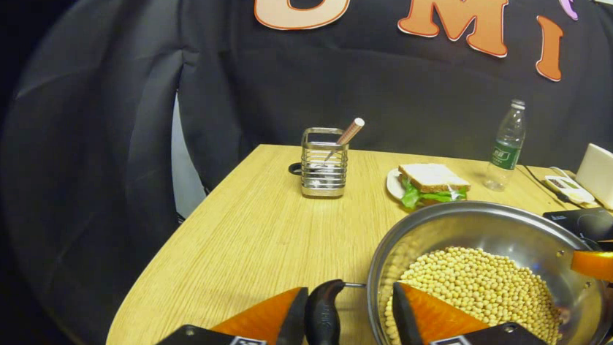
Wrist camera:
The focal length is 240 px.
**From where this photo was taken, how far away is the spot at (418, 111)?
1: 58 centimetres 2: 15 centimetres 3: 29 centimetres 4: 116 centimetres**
1: 58 centimetres

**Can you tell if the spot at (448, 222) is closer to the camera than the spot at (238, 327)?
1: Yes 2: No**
2: No

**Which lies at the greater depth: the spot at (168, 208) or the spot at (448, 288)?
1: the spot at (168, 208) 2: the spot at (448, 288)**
1: the spot at (168, 208)

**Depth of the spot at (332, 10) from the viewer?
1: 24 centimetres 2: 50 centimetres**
2: 50 centimetres

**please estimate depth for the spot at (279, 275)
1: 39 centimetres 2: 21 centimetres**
2: 21 centimetres

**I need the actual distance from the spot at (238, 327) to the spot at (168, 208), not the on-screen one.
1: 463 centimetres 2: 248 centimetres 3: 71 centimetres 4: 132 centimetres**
3: 71 centimetres

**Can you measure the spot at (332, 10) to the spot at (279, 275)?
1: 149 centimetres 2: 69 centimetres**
2: 69 centimetres

